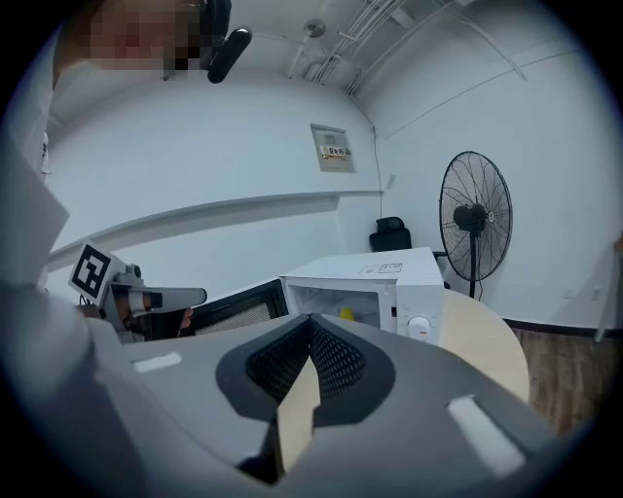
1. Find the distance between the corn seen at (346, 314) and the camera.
17.6 inches
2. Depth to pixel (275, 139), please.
42.7 inches
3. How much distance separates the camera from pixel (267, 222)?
47.3 inches
